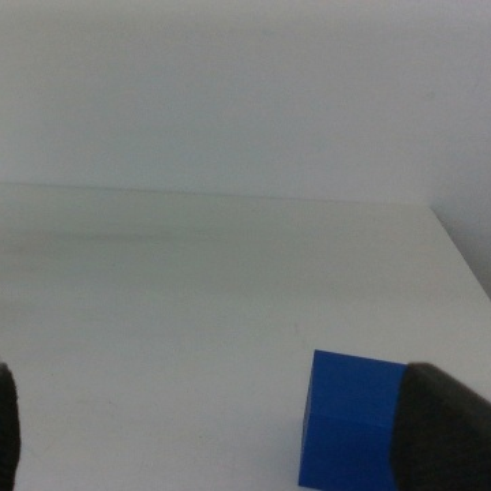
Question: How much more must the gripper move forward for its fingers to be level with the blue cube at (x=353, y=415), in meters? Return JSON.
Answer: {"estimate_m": 0.136}

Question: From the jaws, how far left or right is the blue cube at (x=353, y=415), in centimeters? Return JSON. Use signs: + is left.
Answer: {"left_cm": -7.6}

